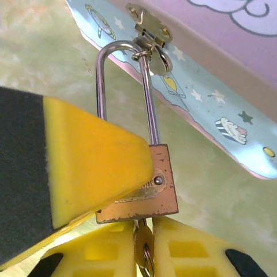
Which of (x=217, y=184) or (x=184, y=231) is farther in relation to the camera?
(x=217, y=184)

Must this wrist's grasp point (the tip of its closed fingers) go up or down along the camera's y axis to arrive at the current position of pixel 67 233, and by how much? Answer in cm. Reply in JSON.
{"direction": "down", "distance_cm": 2.8}

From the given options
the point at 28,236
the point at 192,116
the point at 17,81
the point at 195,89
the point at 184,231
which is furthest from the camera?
the point at 17,81

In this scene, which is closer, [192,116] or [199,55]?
[199,55]

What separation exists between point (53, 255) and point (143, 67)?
80 millimetres

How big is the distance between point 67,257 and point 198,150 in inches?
4.22

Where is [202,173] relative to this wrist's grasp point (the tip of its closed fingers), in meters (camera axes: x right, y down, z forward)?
(0.039, -0.014, 0.051)

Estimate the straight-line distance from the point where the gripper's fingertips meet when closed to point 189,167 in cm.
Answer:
6.4

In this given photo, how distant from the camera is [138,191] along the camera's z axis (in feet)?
0.264

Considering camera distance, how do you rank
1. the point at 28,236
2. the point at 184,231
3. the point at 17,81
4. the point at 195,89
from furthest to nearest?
the point at 17,81
the point at 195,89
the point at 184,231
the point at 28,236

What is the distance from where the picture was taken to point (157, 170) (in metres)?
0.082

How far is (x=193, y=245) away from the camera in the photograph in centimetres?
7.1

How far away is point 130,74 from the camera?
0.503 feet

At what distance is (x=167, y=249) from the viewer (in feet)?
0.213

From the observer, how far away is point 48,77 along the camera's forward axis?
0.596 feet

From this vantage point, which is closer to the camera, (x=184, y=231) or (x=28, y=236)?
(x=28, y=236)

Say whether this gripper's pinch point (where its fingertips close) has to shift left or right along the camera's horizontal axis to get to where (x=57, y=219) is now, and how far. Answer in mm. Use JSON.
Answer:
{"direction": "left", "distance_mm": 21}

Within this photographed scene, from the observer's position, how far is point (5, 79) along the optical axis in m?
0.189

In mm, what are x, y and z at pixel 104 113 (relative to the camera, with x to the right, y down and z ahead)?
(-14, -10, 94)

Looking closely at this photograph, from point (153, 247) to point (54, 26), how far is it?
0.191 meters

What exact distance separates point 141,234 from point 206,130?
0.236ft

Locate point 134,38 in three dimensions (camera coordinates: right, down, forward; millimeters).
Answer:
(-2, -47, 105)

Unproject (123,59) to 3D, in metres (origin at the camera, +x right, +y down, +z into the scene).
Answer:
(-0.009, -0.050, 0.141)

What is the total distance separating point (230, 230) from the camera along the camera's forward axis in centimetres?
13.4

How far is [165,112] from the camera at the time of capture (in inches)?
6.19

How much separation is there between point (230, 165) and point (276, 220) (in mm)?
40

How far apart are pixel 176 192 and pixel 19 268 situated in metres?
0.119
